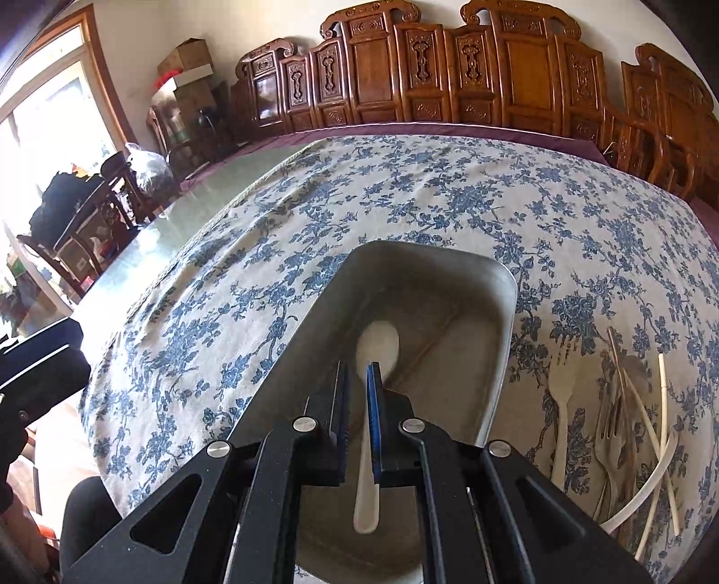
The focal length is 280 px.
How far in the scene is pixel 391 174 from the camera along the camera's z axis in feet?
1.326

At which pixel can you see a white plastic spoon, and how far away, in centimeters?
[378,346], 20.0 centimeters

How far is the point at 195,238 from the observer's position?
1.383 feet

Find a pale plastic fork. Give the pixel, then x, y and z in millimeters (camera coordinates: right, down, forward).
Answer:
[562,404], at (139, 69, 141)

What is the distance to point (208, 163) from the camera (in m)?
1.337

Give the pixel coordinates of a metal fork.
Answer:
[607,431]

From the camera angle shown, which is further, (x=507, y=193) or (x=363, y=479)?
(x=507, y=193)

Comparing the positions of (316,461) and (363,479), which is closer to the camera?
(316,461)

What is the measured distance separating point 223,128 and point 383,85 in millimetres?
1073

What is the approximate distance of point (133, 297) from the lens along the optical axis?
1.183 feet

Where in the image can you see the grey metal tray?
(508, 314)

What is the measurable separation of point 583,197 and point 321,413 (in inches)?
17.23

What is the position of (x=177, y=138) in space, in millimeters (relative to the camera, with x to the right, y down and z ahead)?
(-1192, -1086, 1291)

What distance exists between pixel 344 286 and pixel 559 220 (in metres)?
0.276

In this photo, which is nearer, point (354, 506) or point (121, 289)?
point (354, 506)

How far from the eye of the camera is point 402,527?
0.121 meters

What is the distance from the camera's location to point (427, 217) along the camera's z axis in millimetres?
299

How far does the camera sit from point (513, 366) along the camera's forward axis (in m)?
0.173

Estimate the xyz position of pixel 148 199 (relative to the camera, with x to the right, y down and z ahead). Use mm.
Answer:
(-1251, -621, 1210)

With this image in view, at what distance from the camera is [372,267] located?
0.214 metres

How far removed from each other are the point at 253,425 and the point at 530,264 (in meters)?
0.265
